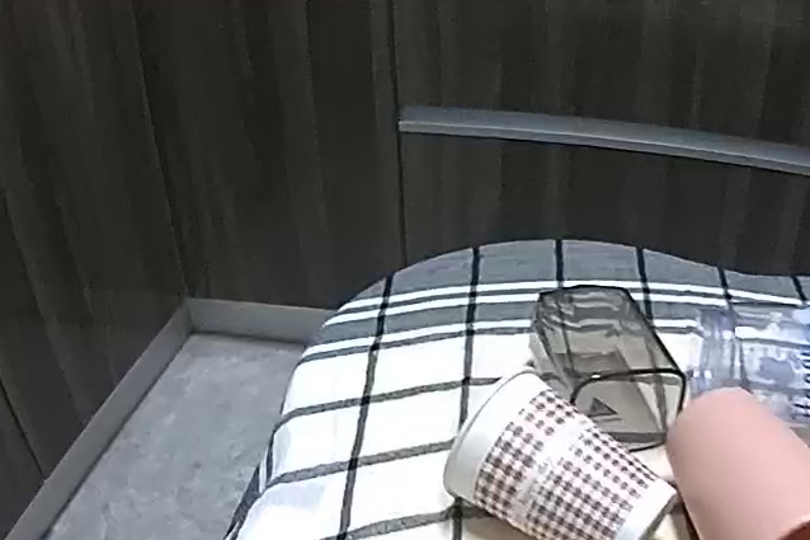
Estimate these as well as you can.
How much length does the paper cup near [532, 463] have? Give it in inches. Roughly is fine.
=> 4 inches or so.
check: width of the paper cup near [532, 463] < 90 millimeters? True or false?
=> True
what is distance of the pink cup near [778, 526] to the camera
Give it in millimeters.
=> Estimated at 296 millimeters.
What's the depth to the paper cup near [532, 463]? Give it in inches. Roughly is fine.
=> Somewhere near 13 inches.
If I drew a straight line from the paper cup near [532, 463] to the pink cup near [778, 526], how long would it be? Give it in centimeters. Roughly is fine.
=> Close to 11 centimeters.
